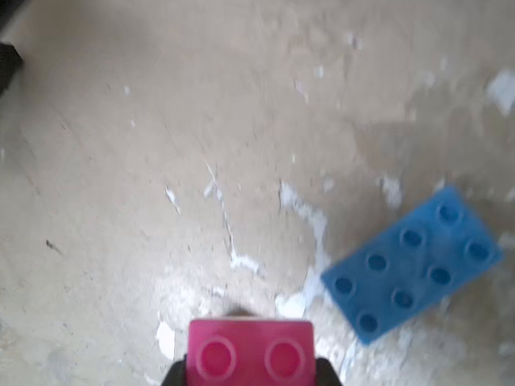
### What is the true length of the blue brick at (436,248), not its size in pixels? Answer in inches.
2.5in

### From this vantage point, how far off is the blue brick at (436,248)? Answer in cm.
13.9cm

